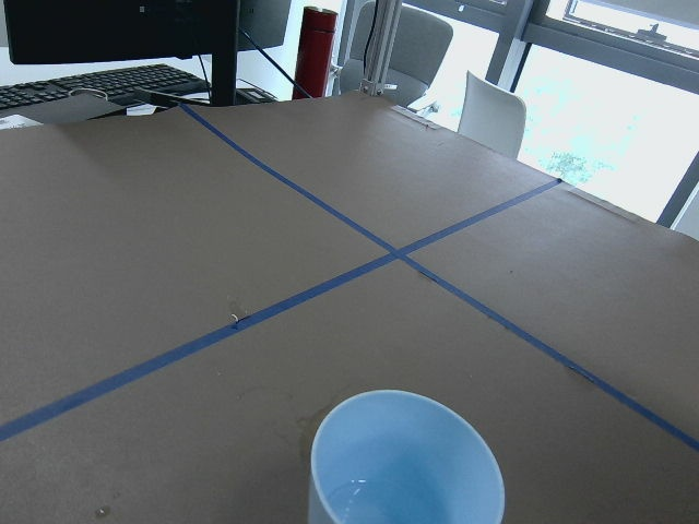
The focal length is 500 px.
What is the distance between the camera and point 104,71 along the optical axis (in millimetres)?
1016

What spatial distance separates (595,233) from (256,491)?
533 mm

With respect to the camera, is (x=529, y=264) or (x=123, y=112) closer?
(x=529, y=264)

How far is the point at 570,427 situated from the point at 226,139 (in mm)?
510

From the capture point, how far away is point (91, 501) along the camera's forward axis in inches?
9.57

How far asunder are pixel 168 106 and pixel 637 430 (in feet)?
2.639

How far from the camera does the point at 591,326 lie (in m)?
0.454

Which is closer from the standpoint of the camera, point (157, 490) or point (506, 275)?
point (157, 490)

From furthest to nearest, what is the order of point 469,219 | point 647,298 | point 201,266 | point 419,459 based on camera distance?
point 469,219 → point 647,298 → point 201,266 → point 419,459

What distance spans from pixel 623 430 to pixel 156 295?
0.350 metres

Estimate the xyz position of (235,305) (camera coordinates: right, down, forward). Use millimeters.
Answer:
(-87, 34, 385)

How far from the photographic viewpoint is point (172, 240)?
0.439 metres

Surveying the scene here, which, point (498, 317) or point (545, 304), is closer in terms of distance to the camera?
point (498, 317)

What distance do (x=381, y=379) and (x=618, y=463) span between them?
163 mm

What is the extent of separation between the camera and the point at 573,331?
17.48 inches

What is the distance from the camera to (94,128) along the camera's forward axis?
0.598 metres

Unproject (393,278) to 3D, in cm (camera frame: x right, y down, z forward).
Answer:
(4.0, 1.7, 45.7)

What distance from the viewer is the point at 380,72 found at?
0.909 meters

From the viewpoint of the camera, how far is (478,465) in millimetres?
222

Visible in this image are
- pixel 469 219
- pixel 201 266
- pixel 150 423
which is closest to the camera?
pixel 150 423

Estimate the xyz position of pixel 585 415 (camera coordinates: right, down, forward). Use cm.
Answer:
(16.8, 11.1, 35.9)

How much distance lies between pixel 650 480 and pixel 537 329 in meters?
0.144

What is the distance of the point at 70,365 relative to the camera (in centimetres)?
30.8
